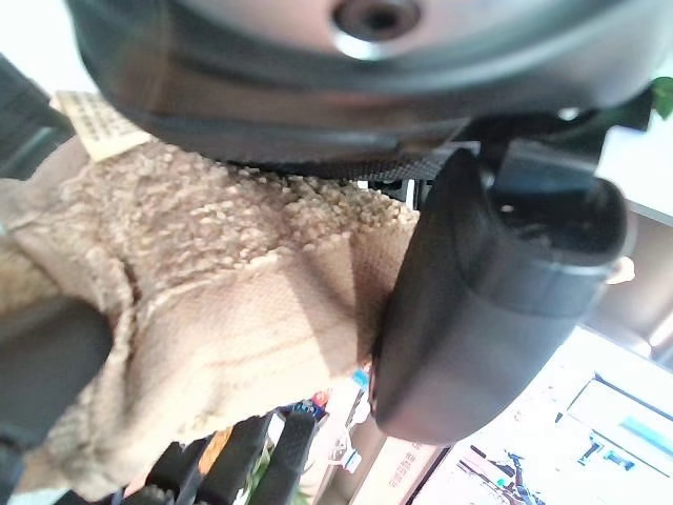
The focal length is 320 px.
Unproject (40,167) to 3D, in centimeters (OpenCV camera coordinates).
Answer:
(-7.9, -2.5, 8.0)

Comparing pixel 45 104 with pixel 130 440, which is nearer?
pixel 130 440

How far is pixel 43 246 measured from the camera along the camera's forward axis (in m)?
0.08

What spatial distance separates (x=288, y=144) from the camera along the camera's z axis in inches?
2.36

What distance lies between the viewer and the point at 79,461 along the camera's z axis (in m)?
0.08

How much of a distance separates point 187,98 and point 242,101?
0.40 inches

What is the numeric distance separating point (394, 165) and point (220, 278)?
0.05 m

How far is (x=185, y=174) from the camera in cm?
8.3

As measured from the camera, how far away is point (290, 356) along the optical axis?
8.4cm

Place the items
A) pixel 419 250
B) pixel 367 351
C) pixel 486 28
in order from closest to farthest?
pixel 486 28, pixel 419 250, pixel 367 351

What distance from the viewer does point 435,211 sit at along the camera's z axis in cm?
6.1

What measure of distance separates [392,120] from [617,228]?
1.58 inches

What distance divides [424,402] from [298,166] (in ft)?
0.20

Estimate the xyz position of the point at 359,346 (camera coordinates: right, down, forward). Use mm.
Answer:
(2, 22, 86)

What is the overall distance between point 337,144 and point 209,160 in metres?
0.04

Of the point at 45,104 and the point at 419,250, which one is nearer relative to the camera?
the point at 419,250

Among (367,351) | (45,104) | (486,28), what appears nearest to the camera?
(486,28)

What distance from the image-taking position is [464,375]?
0.204 feet

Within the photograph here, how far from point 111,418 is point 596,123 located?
0.392 ft

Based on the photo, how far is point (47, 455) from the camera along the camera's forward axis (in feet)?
0.25

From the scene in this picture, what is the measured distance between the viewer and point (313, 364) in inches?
3.37

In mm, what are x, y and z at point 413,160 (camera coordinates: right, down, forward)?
(13, -22, 66)

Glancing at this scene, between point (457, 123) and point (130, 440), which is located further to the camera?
point (130, 440)
